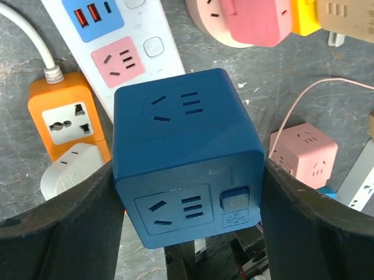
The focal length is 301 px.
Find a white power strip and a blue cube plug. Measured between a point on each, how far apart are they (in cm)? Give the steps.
White power strip: pixel (128, 32), depth ≈ 23.3 cm
Blue cube plug: pixel (187, 150), depth ≈ 11.3 cm
Difference across the image ≈ 9.5 cm
Depth difference = 23.3 − 11.3 = 12.0 cm
Straight-line distance = √(difference across the image² + depth difference²) = √(9.5² + 12.0²) = 15.3 cm
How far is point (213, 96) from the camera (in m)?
0.13
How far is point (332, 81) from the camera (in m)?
0.39
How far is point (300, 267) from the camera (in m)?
0.09
